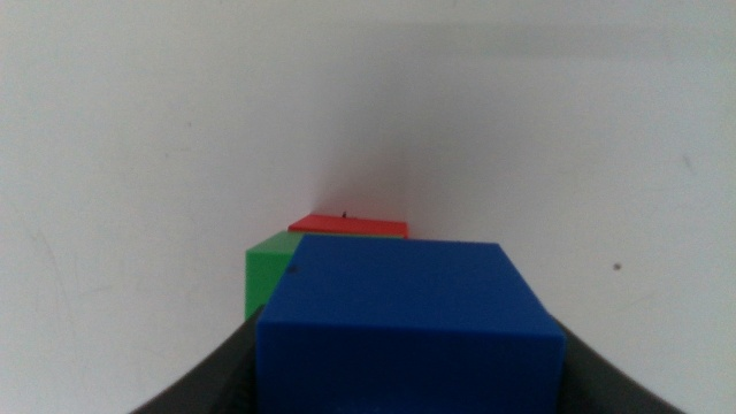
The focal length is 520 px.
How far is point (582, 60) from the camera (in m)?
0.248
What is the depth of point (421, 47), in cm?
25.2
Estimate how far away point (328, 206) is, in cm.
26.1
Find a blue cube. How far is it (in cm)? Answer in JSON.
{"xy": [407, 327], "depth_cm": 9.7}
